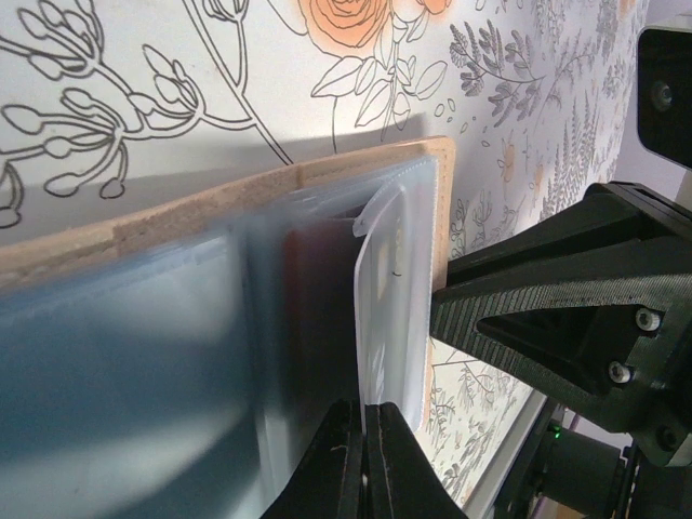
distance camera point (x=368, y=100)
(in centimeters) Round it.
Approximately 11cm.
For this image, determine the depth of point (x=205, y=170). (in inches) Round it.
Approximately 3in.
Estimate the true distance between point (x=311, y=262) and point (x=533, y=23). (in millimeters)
Approximately 167mm.
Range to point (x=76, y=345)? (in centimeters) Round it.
Approximately 7cm.
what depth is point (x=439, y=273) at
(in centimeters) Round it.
Approximately 15cm.
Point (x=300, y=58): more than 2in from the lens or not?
Yes.
